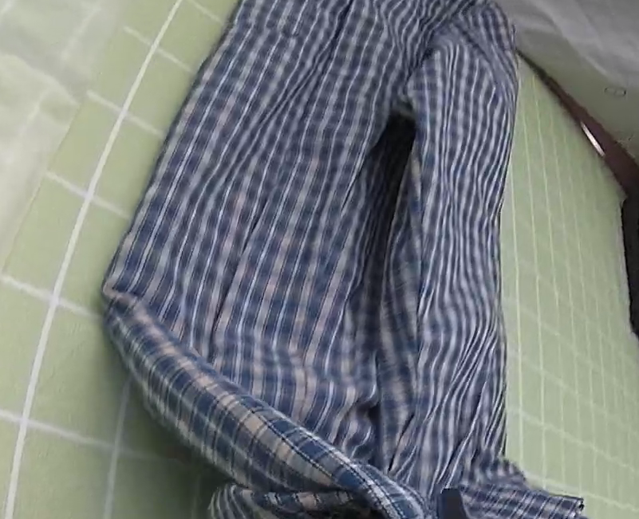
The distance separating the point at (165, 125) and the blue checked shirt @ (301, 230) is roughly 84 millimeters.
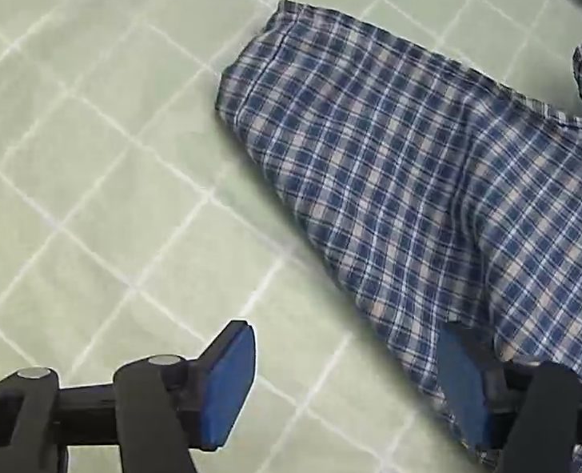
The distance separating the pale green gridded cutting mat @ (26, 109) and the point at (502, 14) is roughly 257 millimeters.
